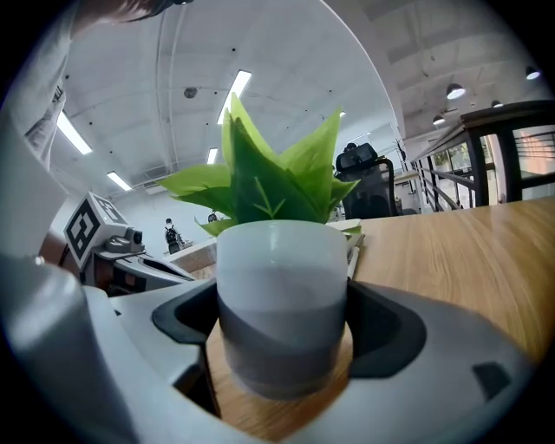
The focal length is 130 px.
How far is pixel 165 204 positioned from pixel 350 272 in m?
5.697

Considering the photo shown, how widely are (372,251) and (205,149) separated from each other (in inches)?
207.25

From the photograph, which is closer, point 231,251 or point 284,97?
point 231,251

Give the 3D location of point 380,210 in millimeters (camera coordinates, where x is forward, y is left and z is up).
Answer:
(898, -777, 70)

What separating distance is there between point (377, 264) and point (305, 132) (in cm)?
619.2

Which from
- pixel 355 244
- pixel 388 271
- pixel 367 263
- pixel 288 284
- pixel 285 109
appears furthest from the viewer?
pixel 285 109

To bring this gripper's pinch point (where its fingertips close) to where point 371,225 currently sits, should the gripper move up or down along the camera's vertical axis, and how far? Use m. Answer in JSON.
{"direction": "up", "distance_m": 0.034}

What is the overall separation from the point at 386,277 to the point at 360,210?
0.998 metres

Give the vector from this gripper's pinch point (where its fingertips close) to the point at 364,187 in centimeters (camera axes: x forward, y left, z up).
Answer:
(85.4, -68.5, 31.2)

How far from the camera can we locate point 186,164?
12.338 feet

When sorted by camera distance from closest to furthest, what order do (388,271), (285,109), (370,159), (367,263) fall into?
(388,271)
(367,263)
(370,159)
(285,109)

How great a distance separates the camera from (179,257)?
1102 millimetres

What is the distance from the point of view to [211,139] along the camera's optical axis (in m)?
3.498

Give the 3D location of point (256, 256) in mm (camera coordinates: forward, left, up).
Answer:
(63, 13, -18)

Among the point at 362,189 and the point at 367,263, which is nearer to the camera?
the point at 367,263

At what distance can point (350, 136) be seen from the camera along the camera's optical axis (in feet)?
13.094

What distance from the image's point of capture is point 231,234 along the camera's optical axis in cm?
7.3

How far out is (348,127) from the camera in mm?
3918

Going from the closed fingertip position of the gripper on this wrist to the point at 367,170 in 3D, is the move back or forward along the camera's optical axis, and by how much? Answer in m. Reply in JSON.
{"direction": "forward", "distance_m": 0.812}

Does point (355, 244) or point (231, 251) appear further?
point (355, 244)

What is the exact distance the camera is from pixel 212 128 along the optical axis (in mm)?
3069

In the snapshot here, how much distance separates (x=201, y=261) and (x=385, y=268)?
1491 millimetres

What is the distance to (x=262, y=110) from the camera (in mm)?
3108

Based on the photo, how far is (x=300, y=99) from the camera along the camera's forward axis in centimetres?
299.9

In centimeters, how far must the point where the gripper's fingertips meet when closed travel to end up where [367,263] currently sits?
20.6

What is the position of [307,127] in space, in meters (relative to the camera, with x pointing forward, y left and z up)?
(4.719, -1.037, 3.766)

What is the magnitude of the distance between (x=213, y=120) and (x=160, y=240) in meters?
4.225
